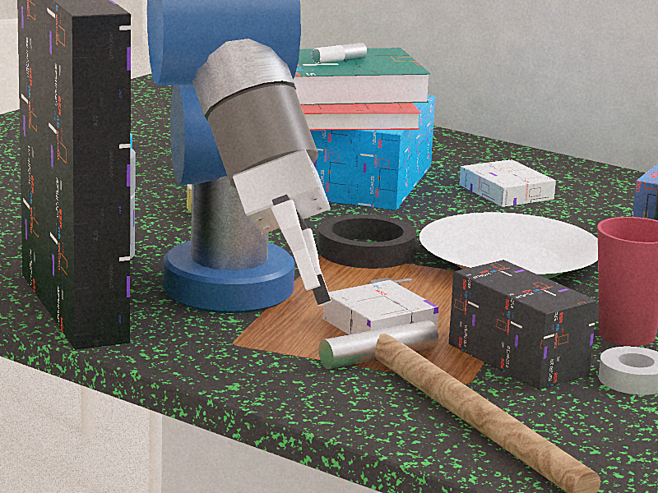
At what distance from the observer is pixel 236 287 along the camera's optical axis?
5.452 feet

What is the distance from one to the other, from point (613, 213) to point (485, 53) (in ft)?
1.13

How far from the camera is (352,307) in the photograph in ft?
5.33

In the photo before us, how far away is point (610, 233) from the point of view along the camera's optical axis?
5.438ft

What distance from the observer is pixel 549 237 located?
188.6 centimetres

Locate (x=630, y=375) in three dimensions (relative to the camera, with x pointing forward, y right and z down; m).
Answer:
(1.531, 0.262, 0.112)

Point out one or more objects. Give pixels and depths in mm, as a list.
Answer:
- cup (627, 280): 1612 mm

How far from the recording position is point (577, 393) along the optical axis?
1532 millimetres

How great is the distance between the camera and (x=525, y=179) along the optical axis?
6.686ft

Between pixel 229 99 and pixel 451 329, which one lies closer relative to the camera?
pixel 229 99

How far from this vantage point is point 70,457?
3432 millimetres

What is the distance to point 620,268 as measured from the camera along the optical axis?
1610 mm

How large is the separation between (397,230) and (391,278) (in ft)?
0.32

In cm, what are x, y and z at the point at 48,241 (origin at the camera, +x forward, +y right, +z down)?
(162.8, -25.9, -0.5)

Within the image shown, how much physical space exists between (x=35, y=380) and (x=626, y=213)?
2025 millimetres

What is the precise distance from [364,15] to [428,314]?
806 millimetres

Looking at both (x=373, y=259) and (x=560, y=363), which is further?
(x=373, y=259)

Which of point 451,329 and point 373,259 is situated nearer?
point 451,329
